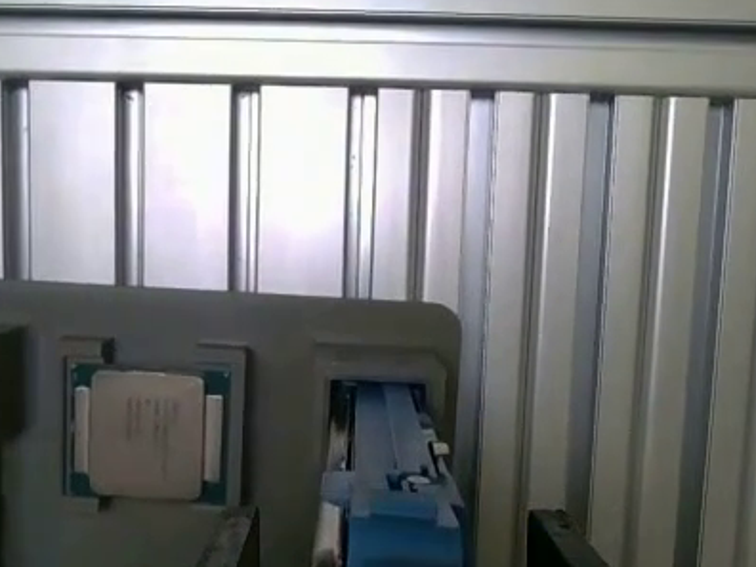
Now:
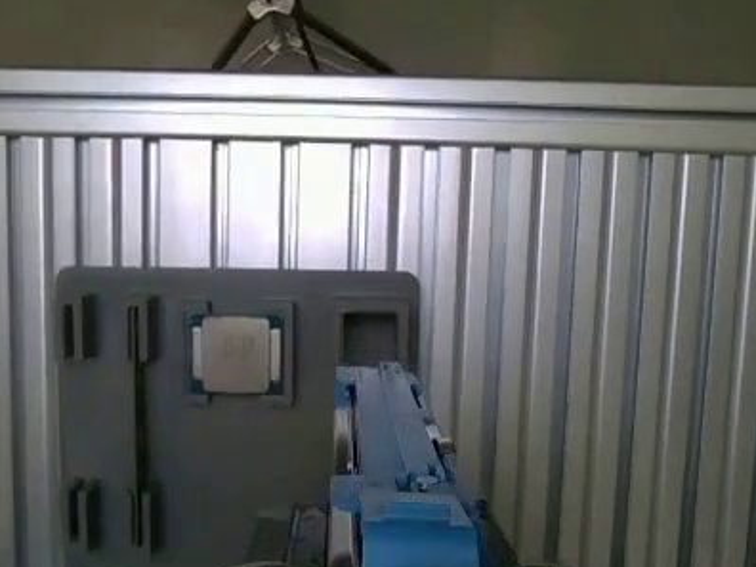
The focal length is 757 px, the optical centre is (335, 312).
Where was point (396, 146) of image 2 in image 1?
[423, 91]
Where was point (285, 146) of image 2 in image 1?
[238, 91]
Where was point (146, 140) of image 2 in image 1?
[7, 82]
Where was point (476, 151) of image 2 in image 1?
[557, 101]
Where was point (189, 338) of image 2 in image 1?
[71, 404]
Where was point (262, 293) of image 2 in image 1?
[196, 331]
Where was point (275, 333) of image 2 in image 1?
[215, 401]
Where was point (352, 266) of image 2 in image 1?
[349, 292]
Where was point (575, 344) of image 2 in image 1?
[715, 422]
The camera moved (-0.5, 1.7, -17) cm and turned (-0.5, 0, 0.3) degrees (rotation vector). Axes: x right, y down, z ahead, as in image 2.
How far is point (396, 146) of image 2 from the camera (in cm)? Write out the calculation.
Same point in image 1: (423, 91)
Lens distortion: small
With the camera's turn undone = (423, 91) rotated by (0.5, 0, -0.3) degrees = (422, 83)
Disparity in y = 83 - 146 = -63 px
Pixels from centre = 83 - 312 = -229 px
Depth = (focal length * move down - pixels from centre * move ahead) / disparity = (757 * 1.7 - (-229) * (-17)) / (-63) = (1286.9 - 3893) / (-63) = -2606.1 / (-63) = 41.4 cm
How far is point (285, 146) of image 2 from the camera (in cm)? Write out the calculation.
Same point in image 1: (238, 91)
Lens distortion: small
With the camera's turn undone = (238, 91) rotated by (0.5, 0, -0.3) degrees = (237, 84)
Disparity in y = 84 - 146 = -62 px
Pixels from centre = 84 - 312 = -228 px
Depth = (focal length * move down - pixels from centre * move ahead) / disparity = (757 * 1.7 - (-228) * (-17)) / (-62) = (1286.9 - 3876) / (-62) = -2589.1 / (-62) = 41.8 cm
